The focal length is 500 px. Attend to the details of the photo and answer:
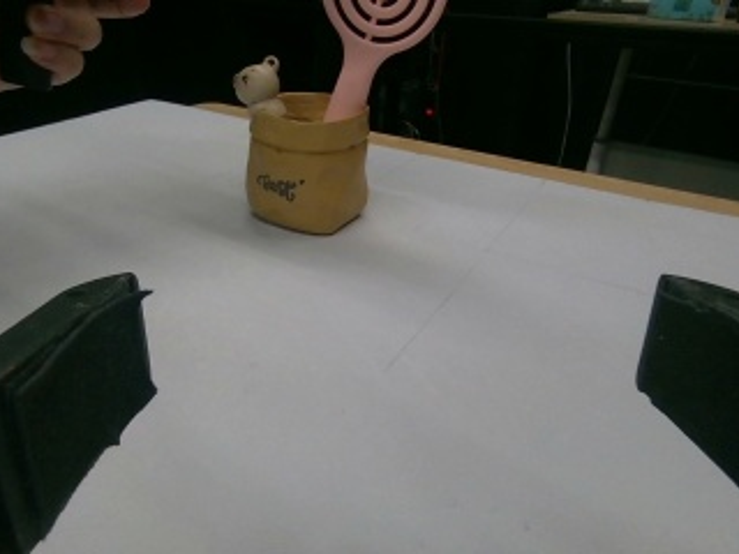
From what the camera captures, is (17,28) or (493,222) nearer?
(17,28)

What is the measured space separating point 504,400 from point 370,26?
0.723ft

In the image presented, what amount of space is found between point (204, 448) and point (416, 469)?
3.14 inches

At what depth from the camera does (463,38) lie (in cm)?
177.7

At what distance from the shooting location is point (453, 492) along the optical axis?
17.5 cm

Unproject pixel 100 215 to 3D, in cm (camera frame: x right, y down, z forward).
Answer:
(-19.5, -4.4, 35.4)

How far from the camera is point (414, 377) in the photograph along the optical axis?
223 millimetres

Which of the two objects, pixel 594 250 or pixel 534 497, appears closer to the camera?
pixel 534 497

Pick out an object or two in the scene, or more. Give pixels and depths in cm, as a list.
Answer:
- cup (308,174): 31.2 cm

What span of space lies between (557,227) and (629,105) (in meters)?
1.421

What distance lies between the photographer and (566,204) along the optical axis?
1.288 ft

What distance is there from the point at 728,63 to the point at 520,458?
161.5 centimetres

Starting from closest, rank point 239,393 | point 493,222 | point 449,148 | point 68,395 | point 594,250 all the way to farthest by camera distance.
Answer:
1. point 68,395
2. point 239,393
3. point 594,250
4. point 493,222
5. point 449,148

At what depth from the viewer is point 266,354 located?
23.3 cm

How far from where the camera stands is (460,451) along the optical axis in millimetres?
190

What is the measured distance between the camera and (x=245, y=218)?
1.176 ft

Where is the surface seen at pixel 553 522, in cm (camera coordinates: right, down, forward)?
(6.0, 8.1, 16.7)

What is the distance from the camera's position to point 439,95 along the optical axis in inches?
75.81
